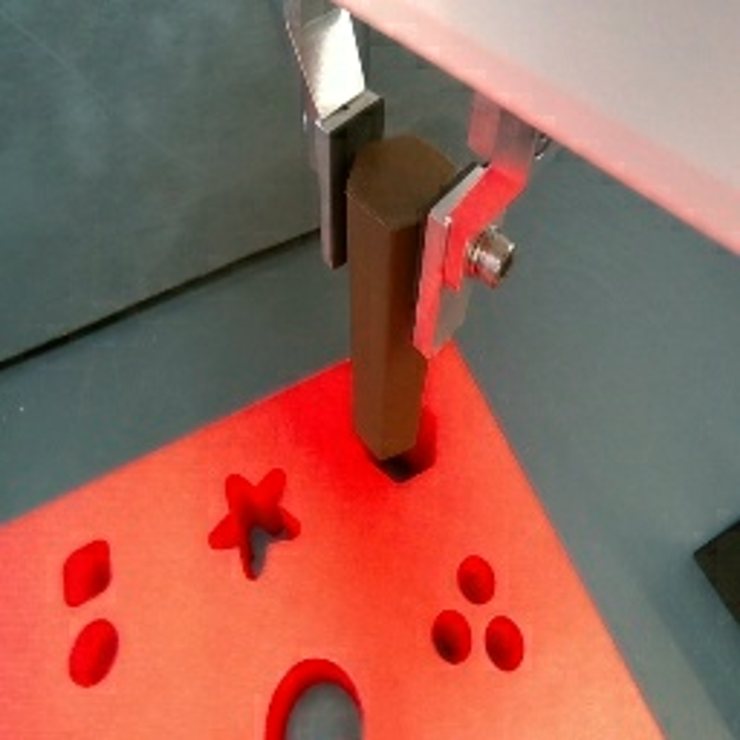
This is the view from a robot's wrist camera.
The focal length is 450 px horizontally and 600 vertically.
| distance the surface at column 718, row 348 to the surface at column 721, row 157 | 30.3 centimeters |
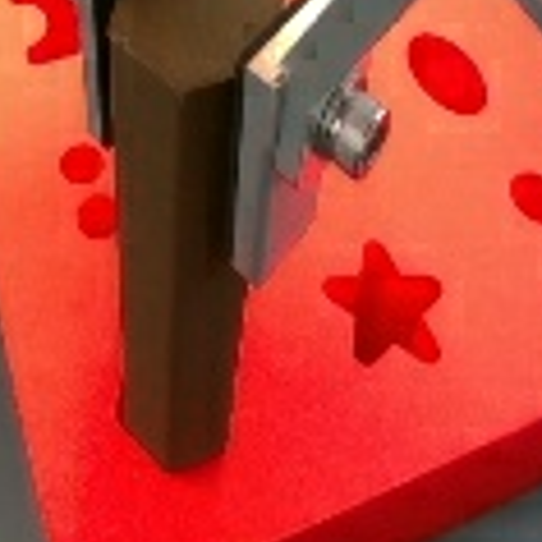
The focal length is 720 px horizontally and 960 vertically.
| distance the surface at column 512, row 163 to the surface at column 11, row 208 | 17.5 centimeters |
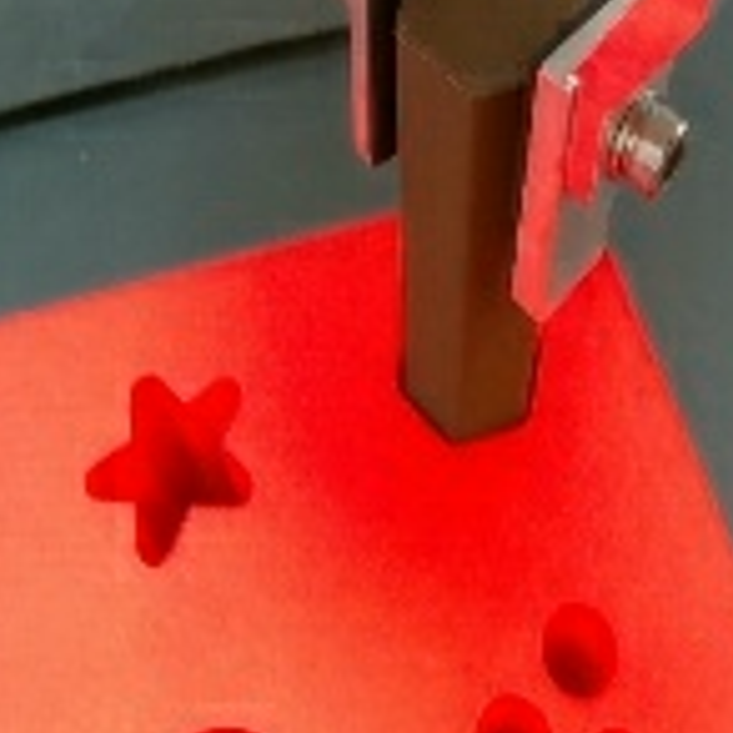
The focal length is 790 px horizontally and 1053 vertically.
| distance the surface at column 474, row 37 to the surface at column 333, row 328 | 8.2 centimeters |
